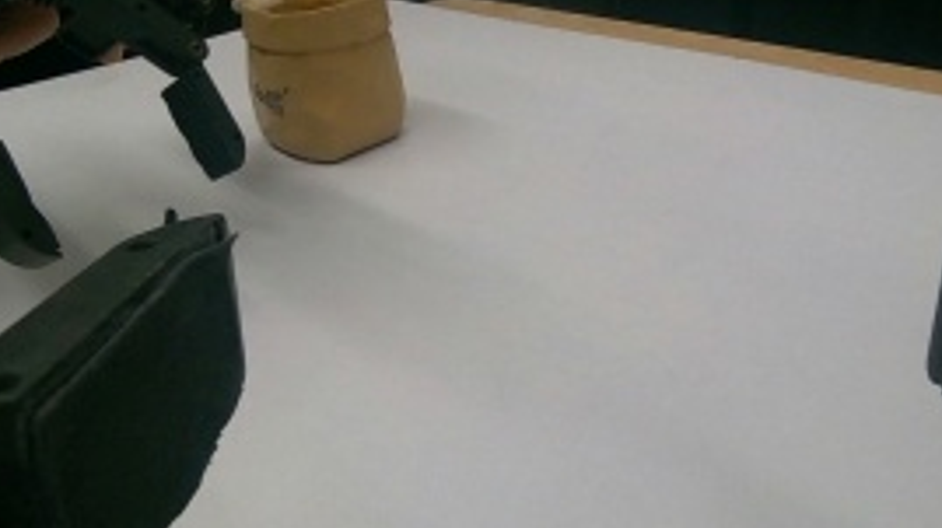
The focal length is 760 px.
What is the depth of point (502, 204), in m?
0.333
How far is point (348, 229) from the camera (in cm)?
32.1
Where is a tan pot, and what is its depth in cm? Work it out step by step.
Position in the image: (323, 61)
Opposite edges: (249, 82), (394, 58)
Apparent size = √((394 − 249)² + (82 − 58)²) = 147 px
Actual size ≈ 7.4 cm
Depth = focal length × actual size / apparent size = 760 × 7.4 / 147 = 38.3 cm
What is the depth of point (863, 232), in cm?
29.0
